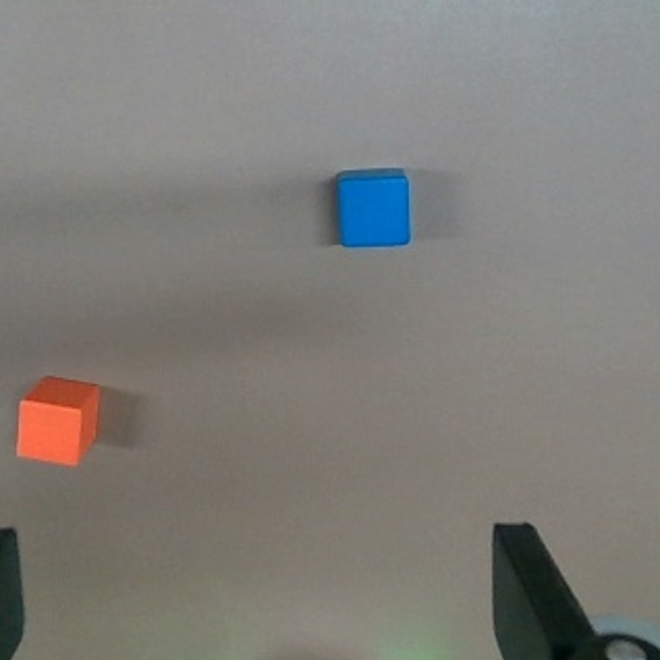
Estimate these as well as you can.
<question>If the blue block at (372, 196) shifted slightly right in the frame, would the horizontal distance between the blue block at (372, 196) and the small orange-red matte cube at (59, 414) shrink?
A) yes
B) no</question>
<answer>B) no</answer>
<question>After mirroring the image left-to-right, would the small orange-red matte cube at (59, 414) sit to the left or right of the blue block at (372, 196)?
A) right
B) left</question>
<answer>A) right</answer>
